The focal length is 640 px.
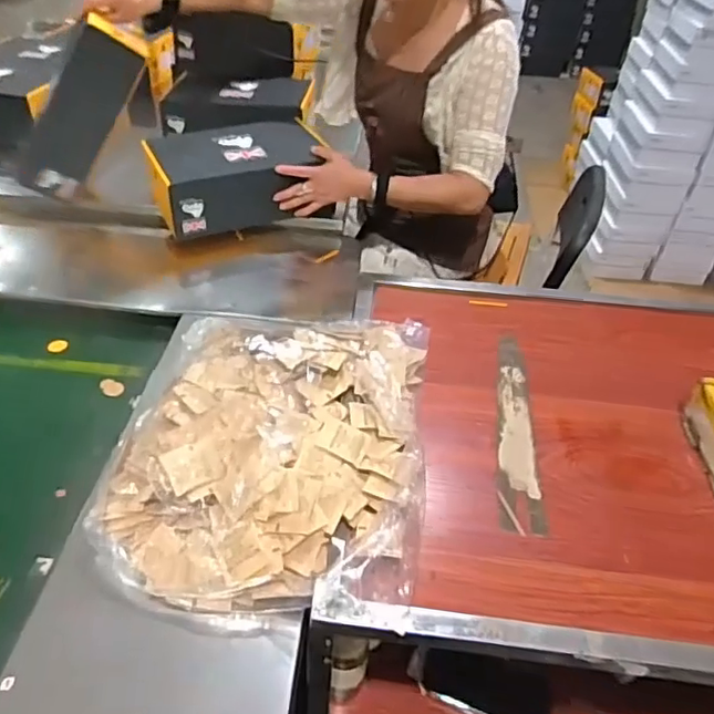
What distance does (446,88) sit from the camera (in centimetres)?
111.4

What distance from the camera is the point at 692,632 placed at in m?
0.66

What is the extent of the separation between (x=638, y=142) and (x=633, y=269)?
49.3 cm

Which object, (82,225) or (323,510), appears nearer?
(323,510)

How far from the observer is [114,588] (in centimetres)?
65.6

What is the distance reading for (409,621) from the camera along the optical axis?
0.62m

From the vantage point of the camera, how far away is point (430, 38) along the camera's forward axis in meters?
1.12

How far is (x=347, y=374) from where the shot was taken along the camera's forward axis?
851 mm

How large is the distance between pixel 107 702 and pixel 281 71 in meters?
1.38

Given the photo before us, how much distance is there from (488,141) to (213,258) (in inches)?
21.21

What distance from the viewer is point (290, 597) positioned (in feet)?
2.09

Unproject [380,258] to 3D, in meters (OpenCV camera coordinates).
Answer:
(0.045, -0.207, 1.337)

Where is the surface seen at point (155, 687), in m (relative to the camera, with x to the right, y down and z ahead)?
(-0.185, 0.301, 0.585)

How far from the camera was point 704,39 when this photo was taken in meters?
1.96

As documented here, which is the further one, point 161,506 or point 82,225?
point 82,225

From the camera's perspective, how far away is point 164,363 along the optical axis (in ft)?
3.03

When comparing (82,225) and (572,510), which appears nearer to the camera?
(572,510)

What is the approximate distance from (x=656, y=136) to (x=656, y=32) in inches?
13.92

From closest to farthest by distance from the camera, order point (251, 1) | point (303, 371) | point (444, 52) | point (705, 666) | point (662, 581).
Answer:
point (705, 666) < point (662, 581) < point (303, 371) < point (444, 52) < point (251, 1)

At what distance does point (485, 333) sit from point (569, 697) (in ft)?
1.63

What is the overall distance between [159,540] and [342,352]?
32.4cm

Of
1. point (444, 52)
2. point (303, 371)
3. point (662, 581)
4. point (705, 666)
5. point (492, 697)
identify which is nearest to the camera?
point (705, 666)

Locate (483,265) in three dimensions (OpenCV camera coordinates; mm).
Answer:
(281, -210, 1460)
